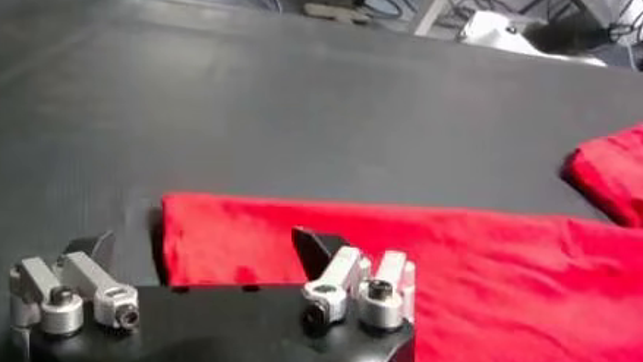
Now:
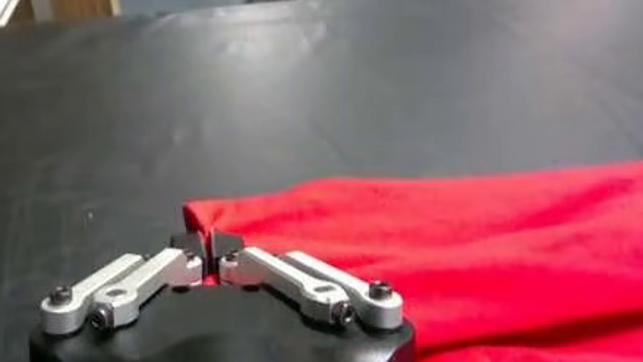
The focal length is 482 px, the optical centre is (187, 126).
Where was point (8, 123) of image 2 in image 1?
out of view
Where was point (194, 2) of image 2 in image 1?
out of view
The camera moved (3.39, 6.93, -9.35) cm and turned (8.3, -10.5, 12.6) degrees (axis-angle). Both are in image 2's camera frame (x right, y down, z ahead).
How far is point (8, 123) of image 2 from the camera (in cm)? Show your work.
In image 1: out of view, so can't triangulate
Estimated depth ≈ 36.2 cm
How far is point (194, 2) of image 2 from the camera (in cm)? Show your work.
In image 1: out of view, so can't triangulate
Estimated depth ≈ 270.2 cm
